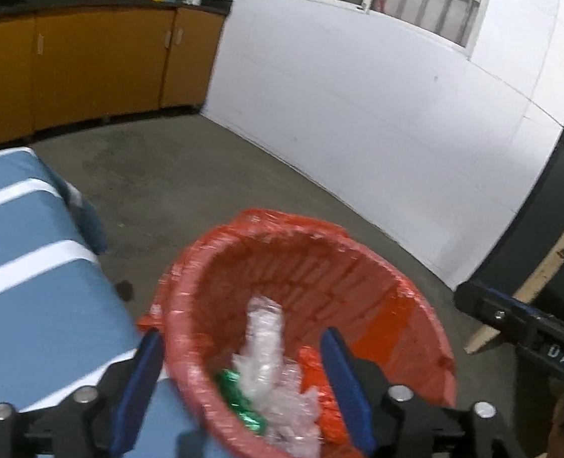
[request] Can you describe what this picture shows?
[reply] A robot gripper is positioned over a round, red-lined bin holding crumpled clear, green and orange-red plastic, next to a blue and white striped surface in a room with a grey floor and white wall.
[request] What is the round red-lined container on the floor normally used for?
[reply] Holding trash
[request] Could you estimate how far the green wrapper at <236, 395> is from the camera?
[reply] Around 29.8 centimetres.
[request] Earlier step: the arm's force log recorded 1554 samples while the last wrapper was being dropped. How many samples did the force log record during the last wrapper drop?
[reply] The force log recorded 1554 samples.
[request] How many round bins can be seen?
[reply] Just one
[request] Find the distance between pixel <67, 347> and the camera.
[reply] Around 15.5 centimetres.
